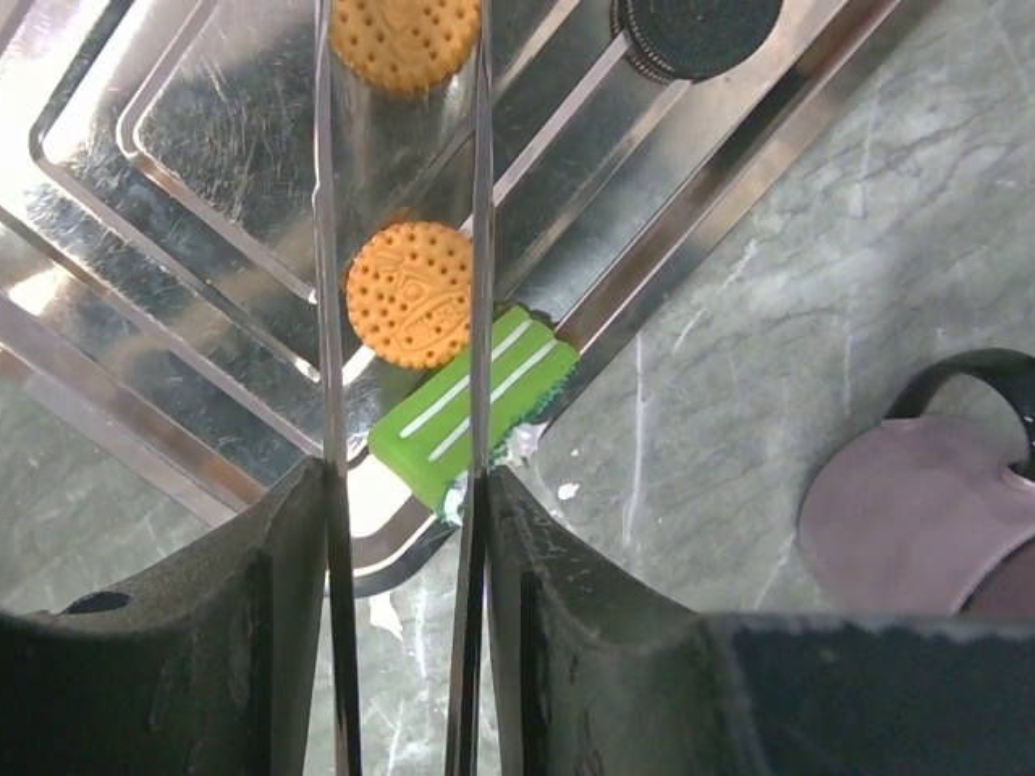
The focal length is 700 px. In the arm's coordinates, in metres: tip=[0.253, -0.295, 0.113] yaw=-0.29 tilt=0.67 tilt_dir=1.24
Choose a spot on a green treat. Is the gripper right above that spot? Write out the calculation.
Green treat: pixel (419, 437)
Going straight down, the gripper lands at: (413, 400)
Error right in the image ~ 0.002 m
Error up in the image ~ -0.009 m
Image right, in the arm's axes = (cos(yaw), sin(yaw)) = (cos(-0.29), sin(-0.29)) = (0.958, -0.286)
Image up, in the arm's axes = (-sin(yaw), cos(yaw)) = (0.286, 0.958)
Move = error right * image right + error up * image up = 0.002 * (0.958, -0.286) + (-0.009) * (0.286, 0.958) = (-0.001, -0.009) m
Goal = tip + move = (0.253, -0.295) + (-0.001, -0.009) = (0.252, -0.304) m
Length of the move = sqrt((-0.001)**2 + (-0.009)**2) = 0.009 m
Lined up (within 0.02 m)? 0.009 < 0.02, so yes
